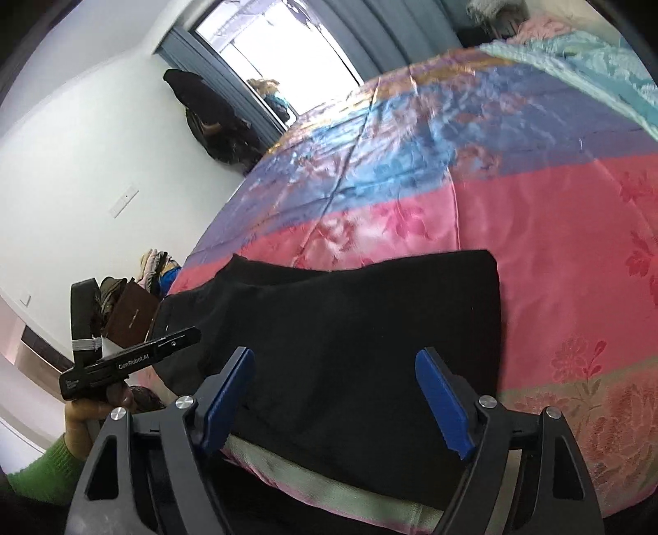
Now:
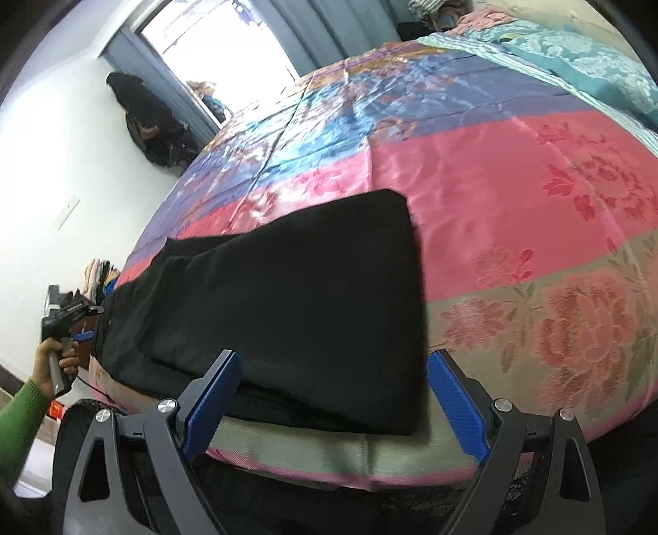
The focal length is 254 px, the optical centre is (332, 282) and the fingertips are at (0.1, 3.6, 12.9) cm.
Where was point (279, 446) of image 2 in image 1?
[332, 492]
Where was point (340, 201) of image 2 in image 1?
[431, 256]
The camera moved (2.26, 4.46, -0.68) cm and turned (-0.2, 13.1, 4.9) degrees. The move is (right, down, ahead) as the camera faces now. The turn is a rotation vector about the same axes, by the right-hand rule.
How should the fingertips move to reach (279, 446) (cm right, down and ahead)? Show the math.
In image 1: (332, 492)
Lens distortion: too large to triangulate
Depth ≈ 13.8 cm
Right of the camera ≈ -3.4 cm
Down from the camera ≈ 10.6 cm
Offset = (right, down, depth) − fingertips = (-3.4, 10.6, 13.8) − (0.1, 3.6, 12.9) = (-3.5, 7.0, 0.9) cm
Between the fingers? no
